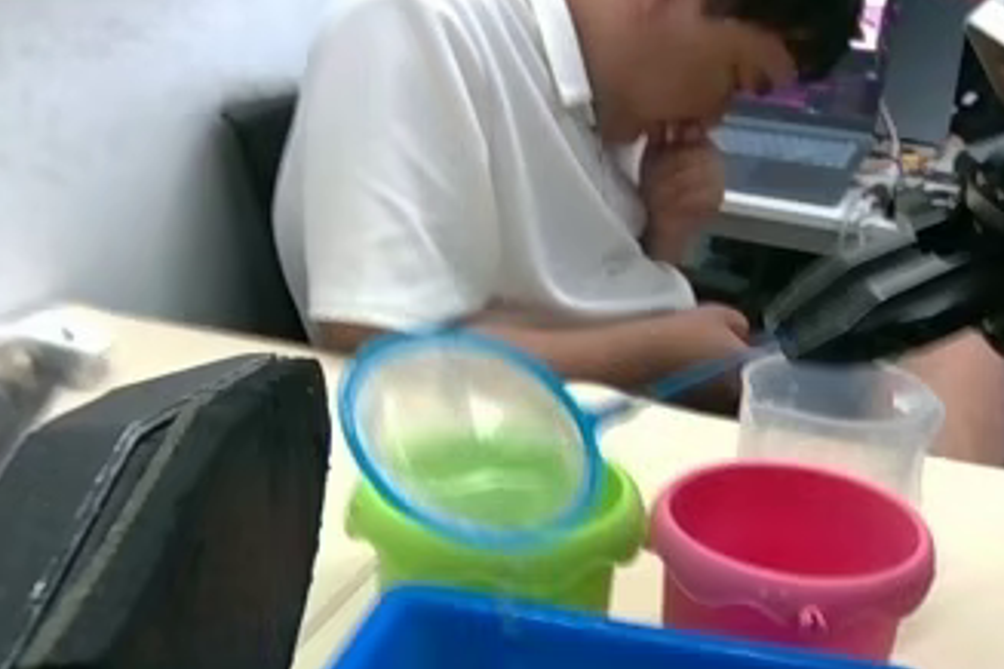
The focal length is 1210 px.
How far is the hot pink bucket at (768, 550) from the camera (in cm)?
44.4
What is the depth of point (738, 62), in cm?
96.2
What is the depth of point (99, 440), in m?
0.073
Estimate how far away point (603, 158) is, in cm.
100.4
